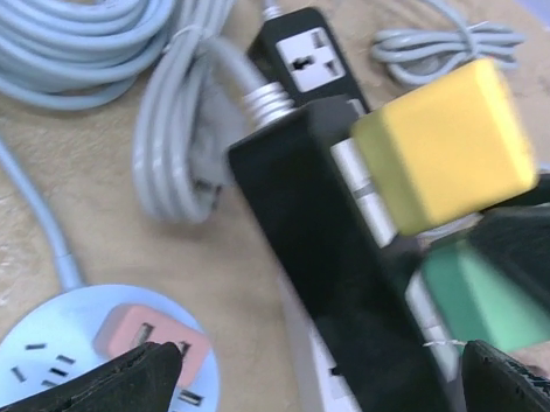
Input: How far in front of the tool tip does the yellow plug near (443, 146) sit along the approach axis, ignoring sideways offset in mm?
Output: 39
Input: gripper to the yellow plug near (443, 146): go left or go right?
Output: right
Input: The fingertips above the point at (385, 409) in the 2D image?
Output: yes
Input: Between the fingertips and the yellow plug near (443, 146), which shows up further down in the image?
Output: the fingertips
